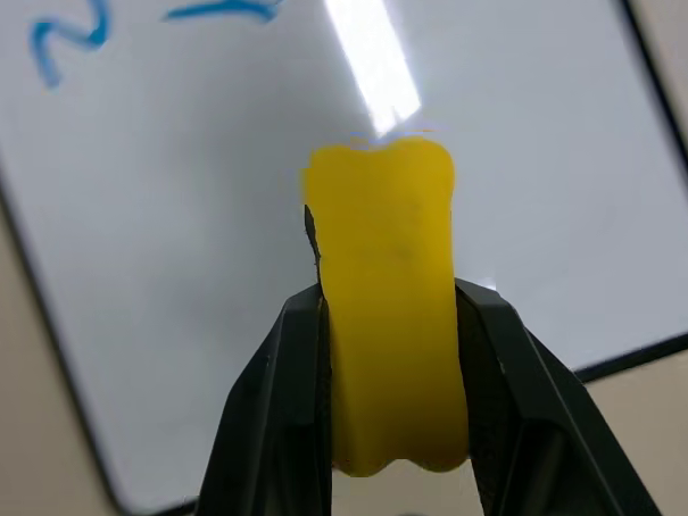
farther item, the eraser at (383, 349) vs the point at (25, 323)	the point at (25, 323)
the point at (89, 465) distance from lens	15.2 cm
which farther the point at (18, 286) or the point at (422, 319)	the point at (18, 286)
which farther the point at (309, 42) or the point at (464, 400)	the point at (309, 42)
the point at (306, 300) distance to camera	8.2 cm
